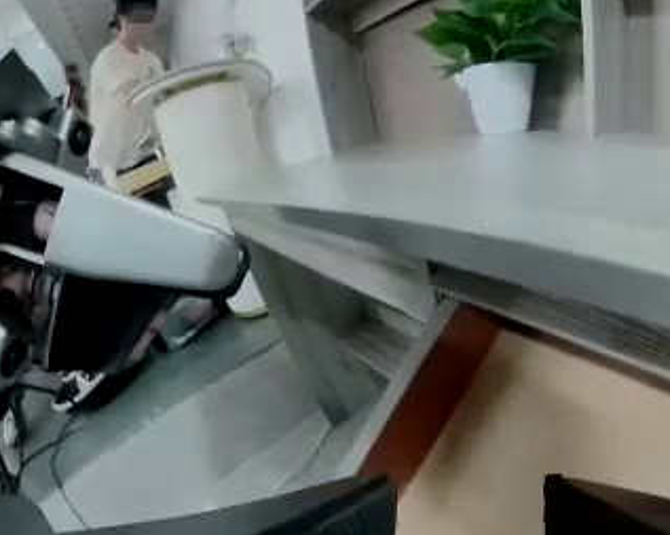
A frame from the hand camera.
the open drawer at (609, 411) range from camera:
4.3 inches
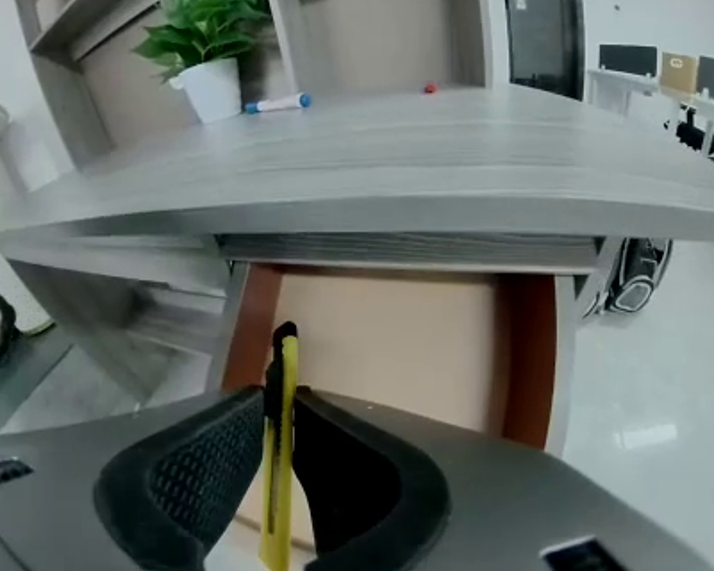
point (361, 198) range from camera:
2.8 inches
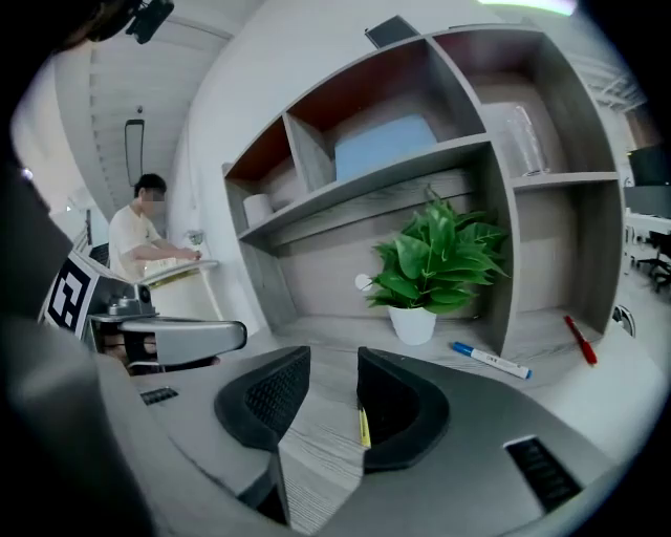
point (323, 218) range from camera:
16.0 inches
